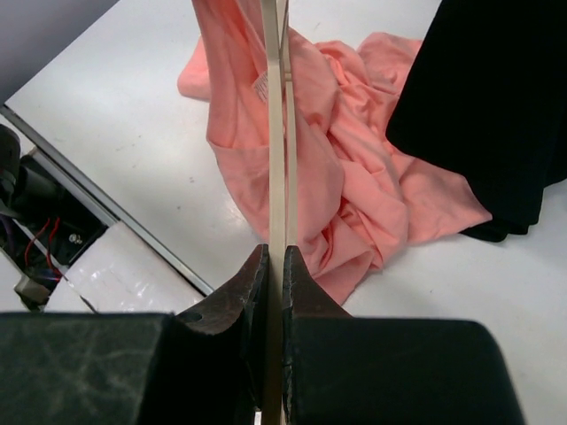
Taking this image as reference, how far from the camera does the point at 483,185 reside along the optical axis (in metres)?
0.326

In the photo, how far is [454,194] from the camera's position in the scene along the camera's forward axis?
1.185 ft

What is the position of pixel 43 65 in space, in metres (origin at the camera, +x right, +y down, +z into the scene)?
(-0.452, -0.265, 0.627)

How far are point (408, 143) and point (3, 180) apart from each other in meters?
0.419

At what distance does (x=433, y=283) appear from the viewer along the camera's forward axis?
1.146ft

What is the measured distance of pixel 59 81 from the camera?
569 mm

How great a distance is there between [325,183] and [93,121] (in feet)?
1.313

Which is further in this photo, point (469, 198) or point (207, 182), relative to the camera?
point (207, 182)

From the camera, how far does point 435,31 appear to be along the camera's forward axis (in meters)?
0.224

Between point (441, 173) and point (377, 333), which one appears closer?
point (377, 333)

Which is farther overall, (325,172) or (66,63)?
(66,63)

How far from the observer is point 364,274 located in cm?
36.4

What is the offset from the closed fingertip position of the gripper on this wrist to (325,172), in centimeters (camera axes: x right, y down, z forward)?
(3.8, -5.4, 17.5)

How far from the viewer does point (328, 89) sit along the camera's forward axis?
38.0 cm

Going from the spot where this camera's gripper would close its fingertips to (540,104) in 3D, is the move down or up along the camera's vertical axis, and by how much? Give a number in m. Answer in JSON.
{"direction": "up", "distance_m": 0.090}

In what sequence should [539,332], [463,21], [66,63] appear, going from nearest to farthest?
[463,21] → [539,332] → [66,63]

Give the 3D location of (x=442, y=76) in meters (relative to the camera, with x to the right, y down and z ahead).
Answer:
(0.110, -0.098, 0.252)

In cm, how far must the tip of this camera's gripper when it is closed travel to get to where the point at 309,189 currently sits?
17.2

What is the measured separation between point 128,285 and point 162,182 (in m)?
0.136

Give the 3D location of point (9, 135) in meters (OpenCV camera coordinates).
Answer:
(-0.311, -0.082, 0.379)

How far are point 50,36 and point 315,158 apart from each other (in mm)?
602

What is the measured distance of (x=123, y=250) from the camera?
1.374ft

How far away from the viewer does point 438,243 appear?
0.363m

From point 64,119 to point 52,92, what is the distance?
0.072 m

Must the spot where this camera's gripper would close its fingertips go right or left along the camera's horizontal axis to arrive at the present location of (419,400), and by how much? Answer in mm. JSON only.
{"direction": "right", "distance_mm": 17}

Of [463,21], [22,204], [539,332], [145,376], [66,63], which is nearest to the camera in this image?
[145,376]

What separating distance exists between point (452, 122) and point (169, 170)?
1.122 feet
